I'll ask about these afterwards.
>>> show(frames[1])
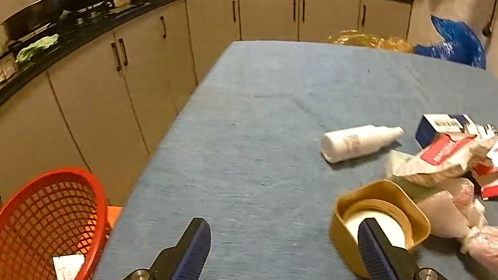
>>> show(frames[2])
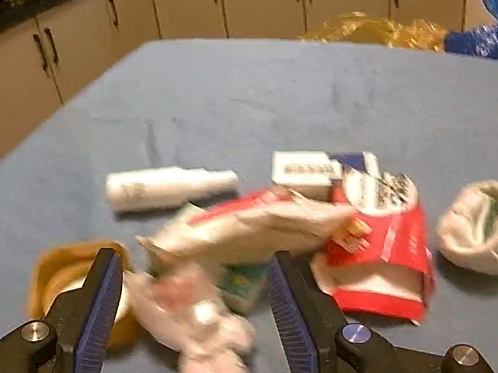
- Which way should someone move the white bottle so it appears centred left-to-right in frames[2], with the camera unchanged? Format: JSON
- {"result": "right"}
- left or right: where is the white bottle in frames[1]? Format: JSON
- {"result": "right"}
